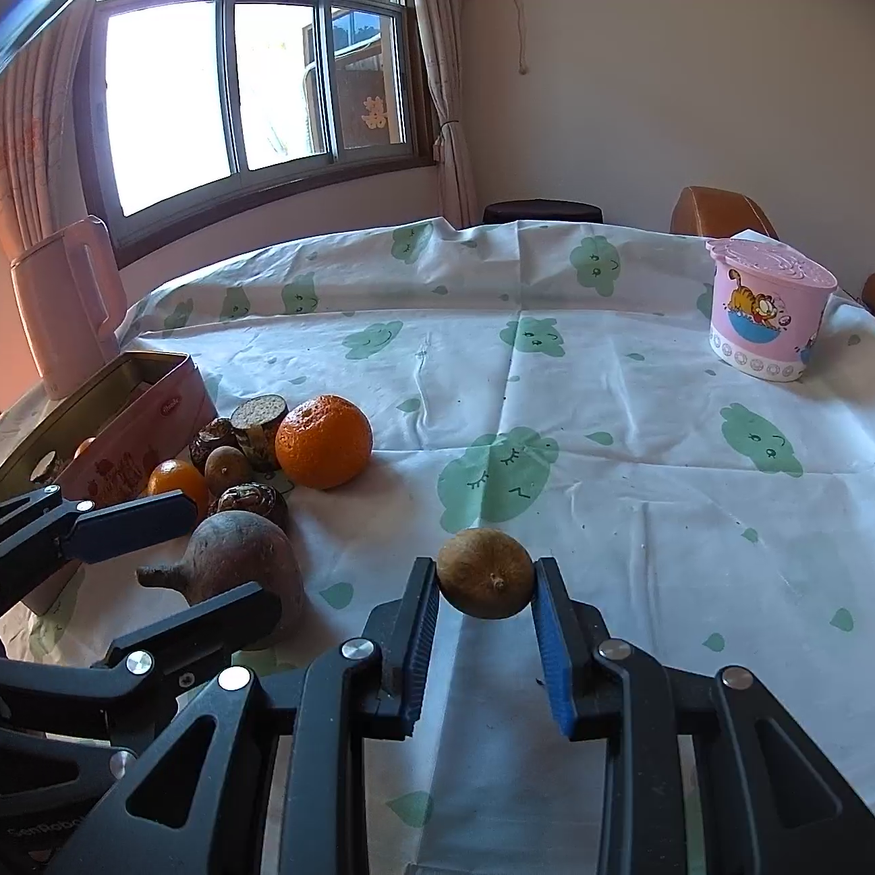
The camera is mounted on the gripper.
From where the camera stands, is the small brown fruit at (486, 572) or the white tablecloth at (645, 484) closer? The small brown fruit.
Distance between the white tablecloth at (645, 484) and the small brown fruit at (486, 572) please 4.1 in.
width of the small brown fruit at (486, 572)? 1.0 in.
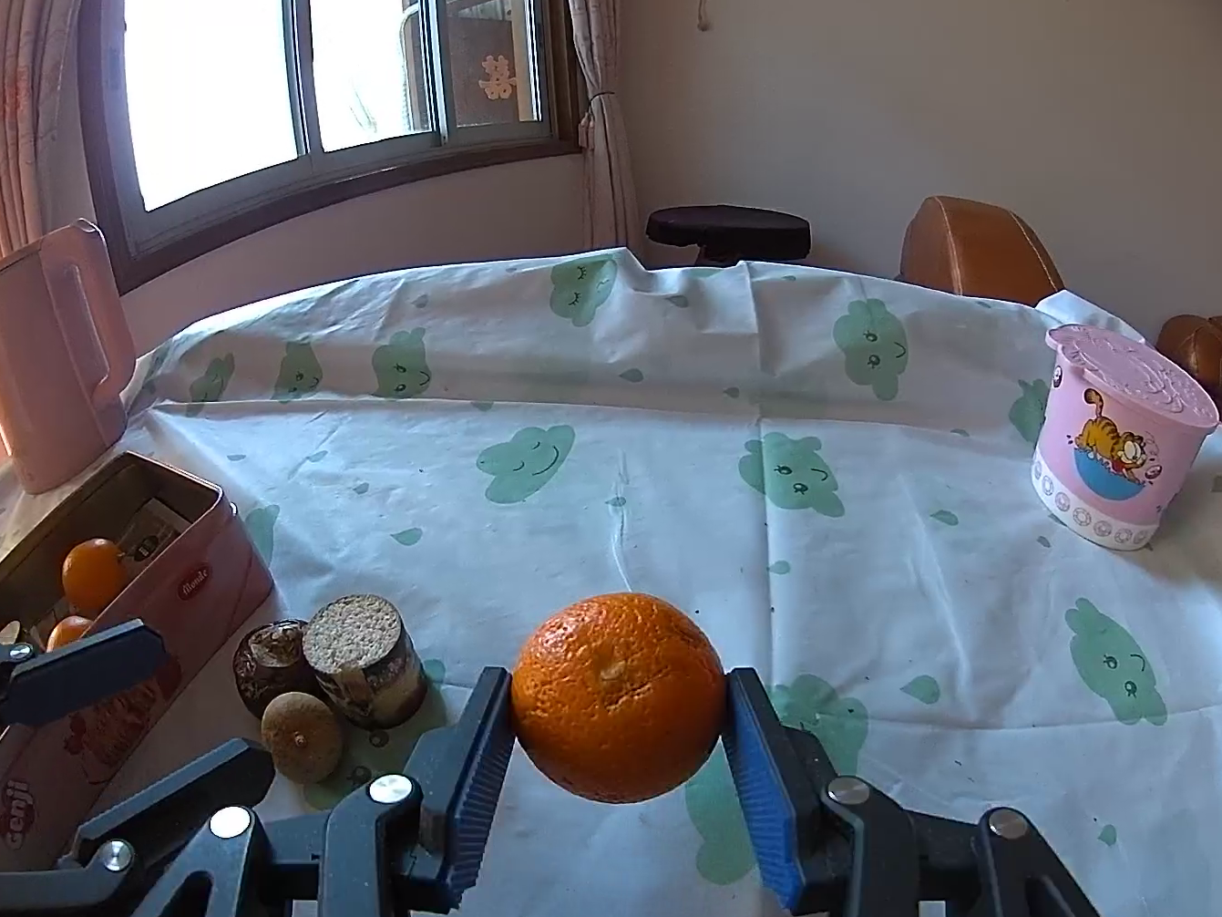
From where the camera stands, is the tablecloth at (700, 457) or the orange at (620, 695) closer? The orange.
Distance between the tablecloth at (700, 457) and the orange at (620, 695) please 6.8 in.
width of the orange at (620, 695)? 1.7 in.
